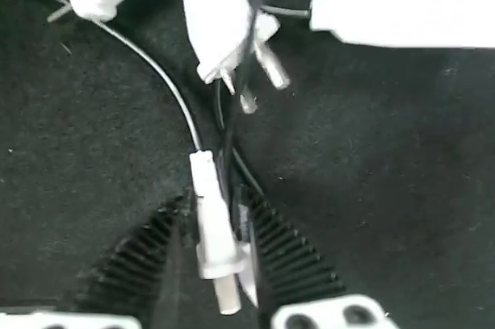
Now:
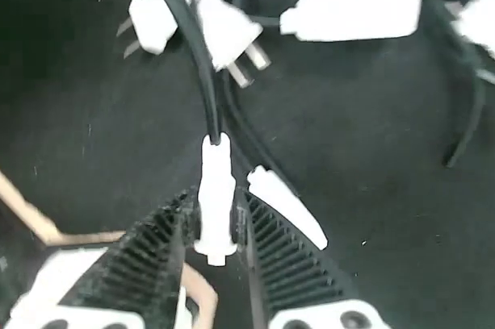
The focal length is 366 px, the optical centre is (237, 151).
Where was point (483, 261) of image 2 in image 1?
out of view
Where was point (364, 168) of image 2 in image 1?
[402, 228]
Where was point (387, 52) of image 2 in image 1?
[456, 72]
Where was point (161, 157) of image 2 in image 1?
[116, 199]
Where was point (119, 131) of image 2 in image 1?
[55, 160]
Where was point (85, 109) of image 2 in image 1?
[3, 124]
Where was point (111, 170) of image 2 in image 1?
[41, 213]
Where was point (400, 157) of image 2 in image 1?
[451, 217]
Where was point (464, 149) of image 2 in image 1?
out of view
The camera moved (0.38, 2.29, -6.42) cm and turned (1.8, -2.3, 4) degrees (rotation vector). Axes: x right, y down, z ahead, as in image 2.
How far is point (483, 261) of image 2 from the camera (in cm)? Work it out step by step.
Match in image 1: out of view, so can't triangulate
Depth by eye ~ 24.6 cm
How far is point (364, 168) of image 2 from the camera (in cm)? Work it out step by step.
Match in image 1: (402, 228)
Lens distortion: small
Corrected for the turn = (402, 228) rotated by (-1.8, 2.3, -4) degrees = (427, 229)
Disparity in x = 427 - 364 = 63 px
Pixels from centre = 427 - 237 = 190 px
Depth = (focal length * move right - pixels from centre * move ahead) / disparity = (366 * 0.38 - 190 * (-6.42)) / 63 = (139.08 - (-1219.8)) / 63 = 1358.88 / 63 = 21.6 cm
